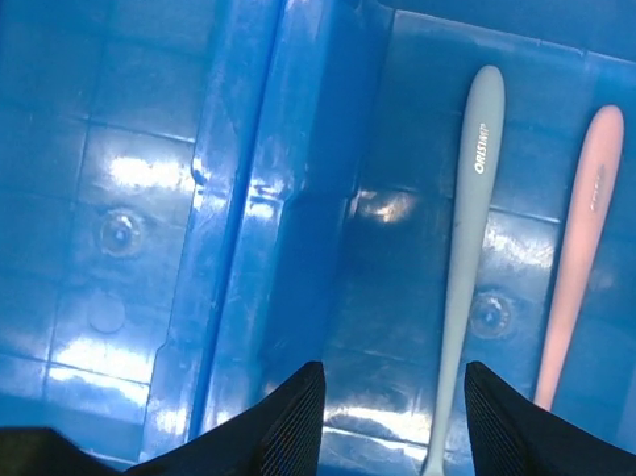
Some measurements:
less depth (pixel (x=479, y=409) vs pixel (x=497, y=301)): pixel (x=479, y=409)
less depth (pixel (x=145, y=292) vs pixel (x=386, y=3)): pixel (x=386, y=3)
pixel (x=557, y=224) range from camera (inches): 8.5
